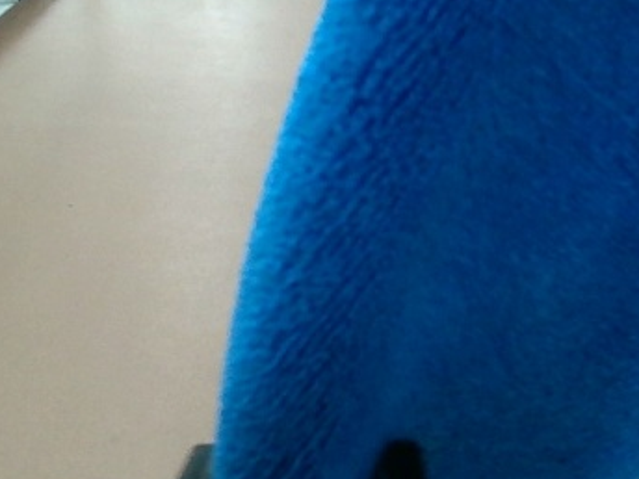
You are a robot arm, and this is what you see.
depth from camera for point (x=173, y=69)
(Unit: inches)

35.0 in

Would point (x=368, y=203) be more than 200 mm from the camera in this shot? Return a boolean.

false

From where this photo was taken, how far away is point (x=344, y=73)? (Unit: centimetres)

10.4 cm

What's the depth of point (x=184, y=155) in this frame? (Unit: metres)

0.684 m

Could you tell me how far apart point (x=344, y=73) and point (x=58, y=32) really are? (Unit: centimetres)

98.2 cm

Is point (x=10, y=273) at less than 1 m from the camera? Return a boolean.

true

